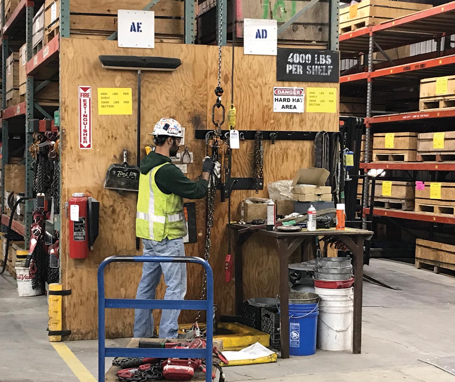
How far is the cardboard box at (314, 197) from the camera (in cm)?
653.5
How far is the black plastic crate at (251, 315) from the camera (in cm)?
655.1
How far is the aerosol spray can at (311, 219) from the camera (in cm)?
603.5
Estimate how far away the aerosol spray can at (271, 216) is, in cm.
608.6
